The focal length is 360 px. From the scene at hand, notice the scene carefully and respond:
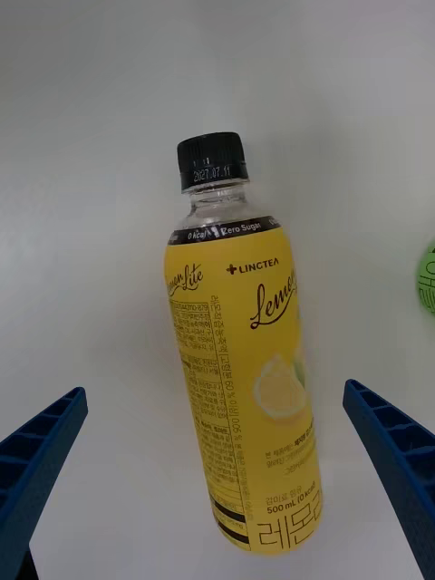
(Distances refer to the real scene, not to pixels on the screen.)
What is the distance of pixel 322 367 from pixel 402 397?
0.06m

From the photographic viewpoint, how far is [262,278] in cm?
14.8

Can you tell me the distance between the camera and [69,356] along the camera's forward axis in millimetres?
212

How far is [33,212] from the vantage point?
0.637 ft

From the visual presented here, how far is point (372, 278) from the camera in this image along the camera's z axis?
8.69 inches

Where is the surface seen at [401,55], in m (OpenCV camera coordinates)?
(0.103, -0.131, 0.196)

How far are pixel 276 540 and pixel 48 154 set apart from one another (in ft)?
0.76

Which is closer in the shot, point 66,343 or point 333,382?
point 66,343

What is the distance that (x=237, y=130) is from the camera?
19.5 centimetres

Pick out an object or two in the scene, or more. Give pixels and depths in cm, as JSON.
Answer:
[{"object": "yellow plastic bottle", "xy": [241, 380], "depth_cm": 15.6}]

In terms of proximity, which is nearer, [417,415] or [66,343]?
[66,343]

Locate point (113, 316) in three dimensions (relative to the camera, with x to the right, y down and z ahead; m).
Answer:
(-0.060, 0.015, 0.210)

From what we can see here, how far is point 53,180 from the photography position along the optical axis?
0.19m

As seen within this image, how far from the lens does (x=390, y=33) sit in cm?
19.3

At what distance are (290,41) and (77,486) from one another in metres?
0.29

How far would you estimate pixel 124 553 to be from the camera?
0.24 metres

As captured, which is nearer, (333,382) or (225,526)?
(225,526)

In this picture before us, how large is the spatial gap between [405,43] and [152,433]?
0.896ft
